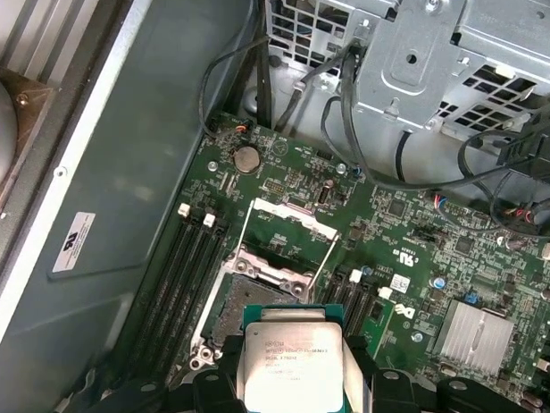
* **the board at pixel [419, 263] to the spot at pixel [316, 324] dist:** 15.0 centimeters
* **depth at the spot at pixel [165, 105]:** 20.4 centimeters
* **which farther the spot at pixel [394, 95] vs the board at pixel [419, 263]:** the board at pixel [419, 263]
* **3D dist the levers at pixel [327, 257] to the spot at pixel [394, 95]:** 12.7 centimeters
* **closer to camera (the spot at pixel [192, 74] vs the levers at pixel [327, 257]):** the spot at pixel [192, 74]
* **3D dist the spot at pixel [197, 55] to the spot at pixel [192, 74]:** 1.2 centimeters
